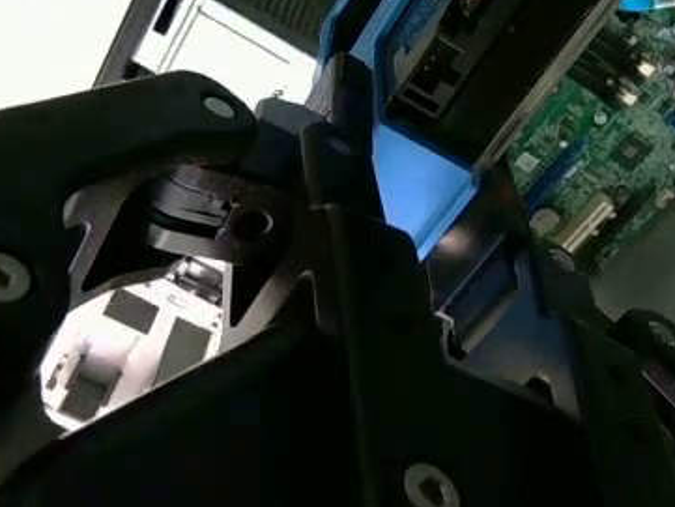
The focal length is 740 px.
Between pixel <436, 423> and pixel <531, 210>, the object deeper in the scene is pixel <531, 210>.
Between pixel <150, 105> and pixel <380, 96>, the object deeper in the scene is pixel <380, 96>.
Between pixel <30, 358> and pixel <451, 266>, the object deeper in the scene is pixel <451, 266>.
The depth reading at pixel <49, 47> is 49 centimeters.
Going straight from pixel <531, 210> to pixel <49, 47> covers 35 centimeters.
